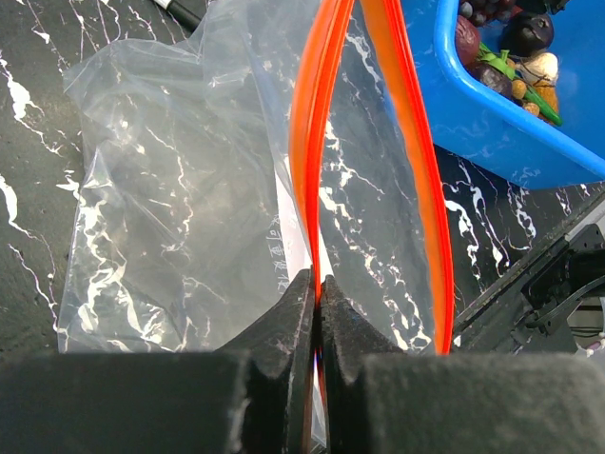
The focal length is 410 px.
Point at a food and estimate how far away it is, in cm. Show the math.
Position in the image: (527, 35)
Endpoints: (503, 31), (552, 38)
Apparent span = √((552 − 503)² + (38 − 31)²) = 49 px
Actual span ≈ 6.1 cm
Distance from the camera = focal length × actual span / apparent span = 410 × 6.1 / 49 = 51.0 cm
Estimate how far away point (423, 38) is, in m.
0.368
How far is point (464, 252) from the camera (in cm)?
46.6
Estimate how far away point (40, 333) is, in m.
0.268
